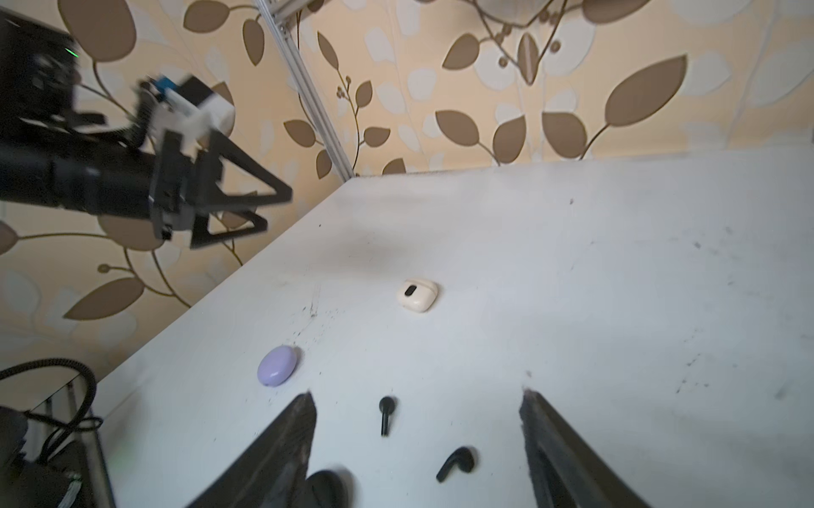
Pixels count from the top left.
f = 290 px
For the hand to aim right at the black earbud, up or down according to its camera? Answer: Down
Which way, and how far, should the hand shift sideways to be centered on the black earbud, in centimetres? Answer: 2.7cm to the left
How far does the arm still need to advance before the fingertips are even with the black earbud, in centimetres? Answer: 11.7cm
